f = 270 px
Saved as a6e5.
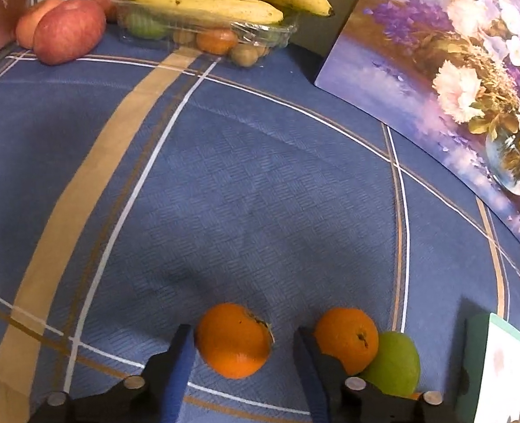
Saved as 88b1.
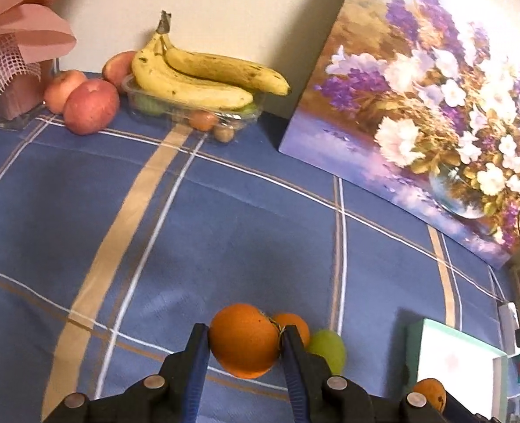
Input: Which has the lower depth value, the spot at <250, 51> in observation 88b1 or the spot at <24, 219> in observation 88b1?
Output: the spot at <24, 219> in observation 88b1
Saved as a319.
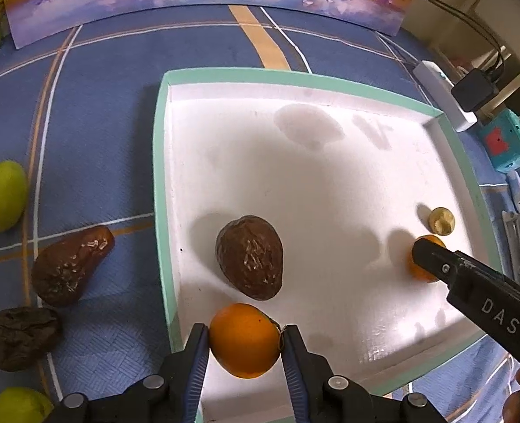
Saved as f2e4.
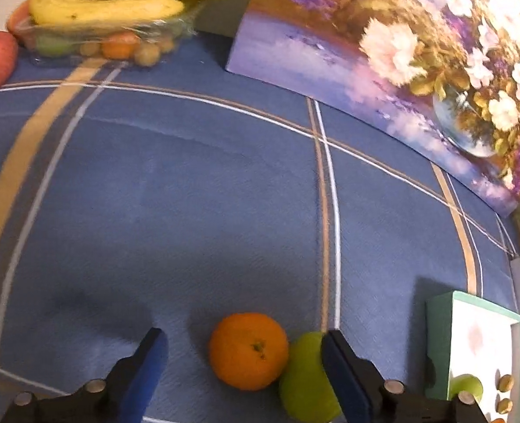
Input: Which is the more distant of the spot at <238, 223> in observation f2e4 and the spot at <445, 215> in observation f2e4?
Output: the spot at <445, 215> in observation f2e4
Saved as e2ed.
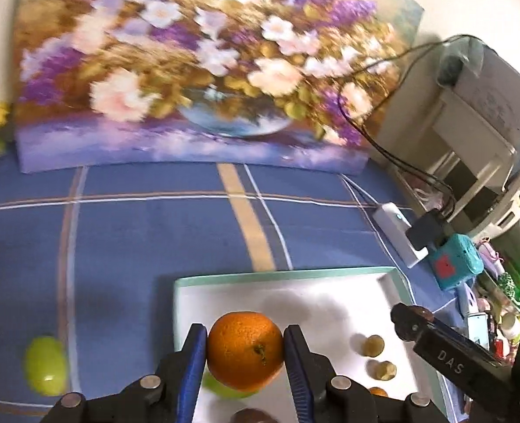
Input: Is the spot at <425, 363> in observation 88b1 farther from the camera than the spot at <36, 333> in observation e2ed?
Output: yes
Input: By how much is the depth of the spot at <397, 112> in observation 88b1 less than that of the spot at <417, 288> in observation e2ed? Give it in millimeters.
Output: 50 millimetres
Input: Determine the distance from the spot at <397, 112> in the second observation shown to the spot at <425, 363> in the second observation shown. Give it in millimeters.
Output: 320 millimetres
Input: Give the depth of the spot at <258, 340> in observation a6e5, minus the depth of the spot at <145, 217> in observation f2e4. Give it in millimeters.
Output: -40 millimetres
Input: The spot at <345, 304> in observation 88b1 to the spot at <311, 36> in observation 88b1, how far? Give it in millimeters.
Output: 359 millimetres
